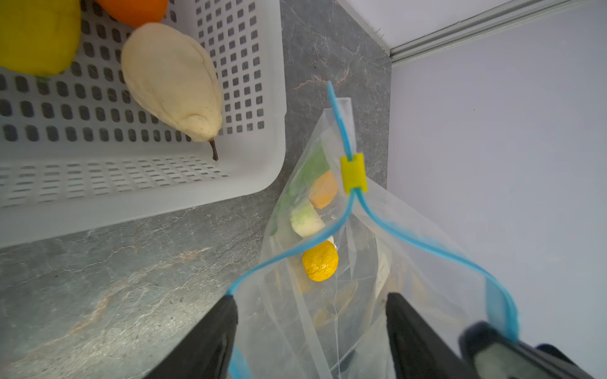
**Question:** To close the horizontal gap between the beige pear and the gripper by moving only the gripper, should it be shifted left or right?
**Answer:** Left

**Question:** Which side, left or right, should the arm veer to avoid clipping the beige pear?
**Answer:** Right

